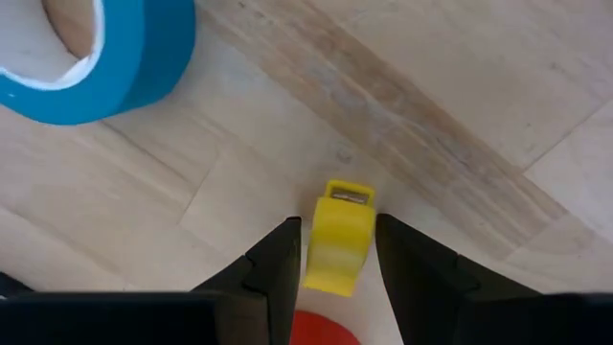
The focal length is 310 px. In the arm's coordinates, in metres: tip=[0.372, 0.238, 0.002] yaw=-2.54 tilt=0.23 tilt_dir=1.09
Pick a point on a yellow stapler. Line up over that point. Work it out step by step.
Yellow stapler: pixel (337, 235)
Spot straight below the gripper: (337, 227)
Error right in the image ≈ 0.002 m
Error up in the image ≈ 0.006 m, after correcting for the viewing angle (in raw pixels, the point is below the landing spot)
Image right, in the arm's axes = (cos(yaw), sin(yaw)) = (cos(-2.54), sin(-2.54)) = (-0.824, -0.566)
Image up, in the arm's axes = (-sin(yaw), cos(yaw)) = (0.566, -0.824)
Move = error right * image right + error up * image up = 0.002 * (-0.824, -0.566) + 0.006 * (0.566, -0.824) = (0.002, -0.006) m
Target = tip + move = (0.372, 0.238) + (0.002, -0.006) = (0.374, 0.232) m
Length of the move = sqrt(0.002^2 + (-0.006)^2) = 0.006 m
Lined up before moving (within 0.02 m)? 0.006 < 0.02, so yes
